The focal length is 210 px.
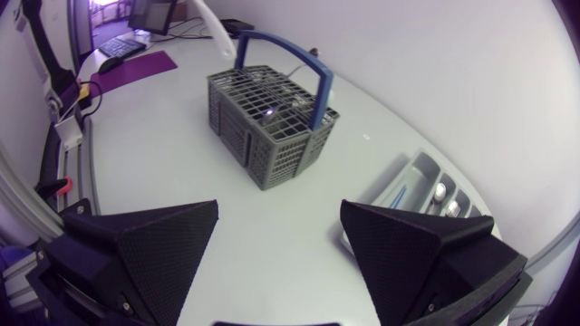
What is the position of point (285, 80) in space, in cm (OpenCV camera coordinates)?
(0.8, -14.6, 39.6)

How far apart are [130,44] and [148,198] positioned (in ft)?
2.96

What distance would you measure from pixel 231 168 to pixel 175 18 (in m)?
1.98

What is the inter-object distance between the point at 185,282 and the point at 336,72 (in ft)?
2.89

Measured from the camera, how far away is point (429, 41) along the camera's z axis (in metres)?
0.47

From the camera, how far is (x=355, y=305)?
0.750ft

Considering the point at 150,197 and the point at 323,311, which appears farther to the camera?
the point at 150,197

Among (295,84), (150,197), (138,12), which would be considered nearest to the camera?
(150,197)

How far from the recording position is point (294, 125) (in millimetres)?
294

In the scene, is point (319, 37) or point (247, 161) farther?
point (319, 37)

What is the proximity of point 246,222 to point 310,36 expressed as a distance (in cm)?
83.2

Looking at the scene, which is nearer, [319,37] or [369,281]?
[369,281]

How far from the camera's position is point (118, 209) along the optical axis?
0.25 metres

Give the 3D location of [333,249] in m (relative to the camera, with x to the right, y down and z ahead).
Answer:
(0.081, 0.153, 0.293)

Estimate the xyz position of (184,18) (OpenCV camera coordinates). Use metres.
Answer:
(-0.970, -1.339, 1.566)

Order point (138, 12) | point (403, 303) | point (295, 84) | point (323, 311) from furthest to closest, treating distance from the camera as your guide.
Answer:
point (138, 12)
point (295, 84)
point (323, 311)
point (403, 303)

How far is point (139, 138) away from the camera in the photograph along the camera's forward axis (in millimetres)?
369

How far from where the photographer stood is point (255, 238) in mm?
286

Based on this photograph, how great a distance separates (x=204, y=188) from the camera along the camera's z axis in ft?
1.07

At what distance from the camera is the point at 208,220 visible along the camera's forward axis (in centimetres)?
9.0

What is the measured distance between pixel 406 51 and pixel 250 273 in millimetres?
760

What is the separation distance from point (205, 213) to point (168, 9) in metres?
1.00

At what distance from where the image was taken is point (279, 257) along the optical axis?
27.2 cm
